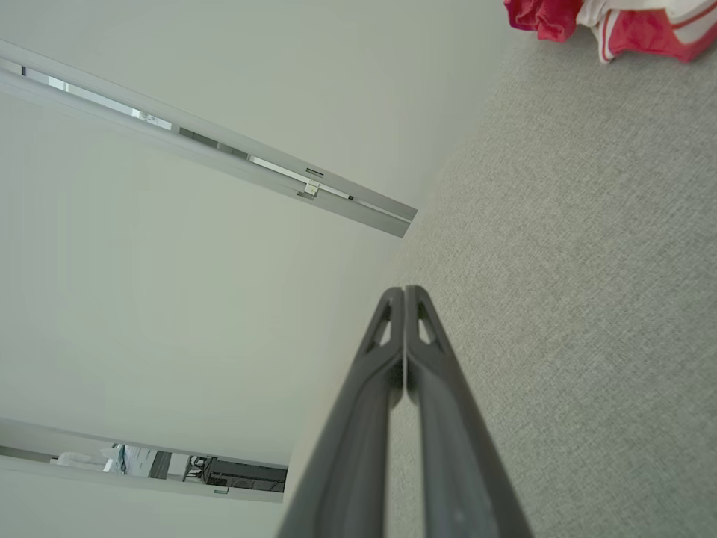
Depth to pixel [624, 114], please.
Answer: Around 18.6 cm.
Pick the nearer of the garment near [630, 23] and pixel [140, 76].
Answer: It looks like the garment near [630, 23] is nearer.
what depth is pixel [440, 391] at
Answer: The camera is 6.9 cm from pixel [440, 391].
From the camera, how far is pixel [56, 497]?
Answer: About 90.2 cm.
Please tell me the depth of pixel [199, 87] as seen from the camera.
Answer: 68.5 cm from the camera.
